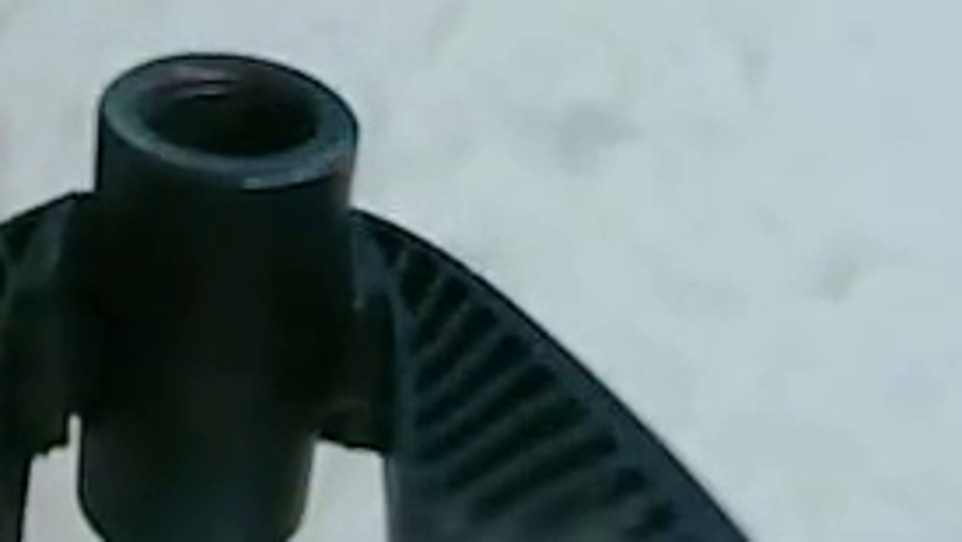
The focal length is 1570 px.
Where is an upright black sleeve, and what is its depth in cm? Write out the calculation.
Pixel: (222, 232)
Endpoints: (71, 312), (362, 312)
Apparent size = 362 - 71 = 291 px
True size ≈ 2.3 cm
Distance from the camera = focal length · true size / apparent size = 1570 · 2.3 / 291 = 12.4 cm
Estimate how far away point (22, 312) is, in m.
0.118
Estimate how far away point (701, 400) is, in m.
0.223
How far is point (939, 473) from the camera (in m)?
0.222
